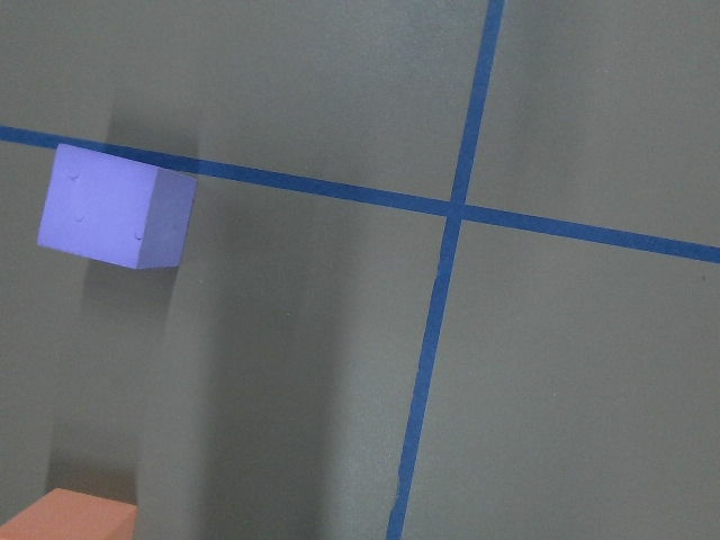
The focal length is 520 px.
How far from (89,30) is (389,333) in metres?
0.291

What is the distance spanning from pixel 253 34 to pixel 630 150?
25.9 centimetres

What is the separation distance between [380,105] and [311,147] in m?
0.054

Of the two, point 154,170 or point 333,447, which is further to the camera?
point 333,447

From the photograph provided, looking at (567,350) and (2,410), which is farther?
(2,410)

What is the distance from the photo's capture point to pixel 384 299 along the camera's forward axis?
0.347 m

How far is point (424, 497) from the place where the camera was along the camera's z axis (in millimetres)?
350

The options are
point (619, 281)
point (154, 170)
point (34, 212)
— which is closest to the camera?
point (154, 170)

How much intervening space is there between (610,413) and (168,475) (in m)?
0.303

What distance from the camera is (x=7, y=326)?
365 mm

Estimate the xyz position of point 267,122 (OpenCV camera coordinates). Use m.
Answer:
(-0.062, -0.098, 0.348)

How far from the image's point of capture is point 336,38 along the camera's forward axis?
1.127 ft

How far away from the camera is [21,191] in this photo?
36.1 centimetres

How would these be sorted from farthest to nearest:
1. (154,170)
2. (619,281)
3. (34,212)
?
(34,212), (619,281), (154,170)

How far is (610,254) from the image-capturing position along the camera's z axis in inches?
13.27

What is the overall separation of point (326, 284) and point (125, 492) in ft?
0.671

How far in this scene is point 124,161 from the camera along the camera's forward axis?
0.966 feet

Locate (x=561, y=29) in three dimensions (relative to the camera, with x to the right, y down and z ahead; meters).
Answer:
(0.130, -0.154, 0.334)

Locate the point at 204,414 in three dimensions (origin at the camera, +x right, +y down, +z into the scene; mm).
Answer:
(-108, 101, 358)

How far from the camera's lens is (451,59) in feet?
1.113

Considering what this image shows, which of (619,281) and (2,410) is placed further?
(2,410)

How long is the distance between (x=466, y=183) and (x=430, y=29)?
0.340 ft

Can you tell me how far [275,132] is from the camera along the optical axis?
1.142 ft
